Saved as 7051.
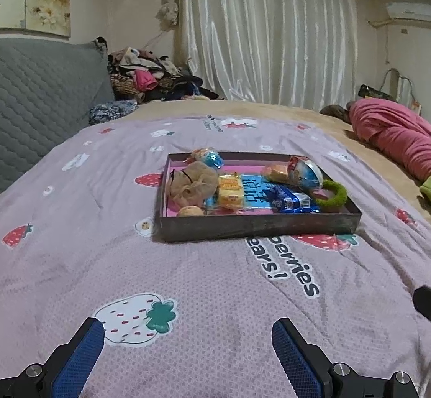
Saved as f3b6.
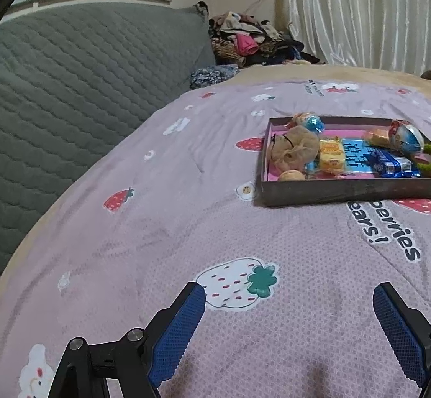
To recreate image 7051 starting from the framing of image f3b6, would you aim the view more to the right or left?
right
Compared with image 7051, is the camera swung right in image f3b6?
no
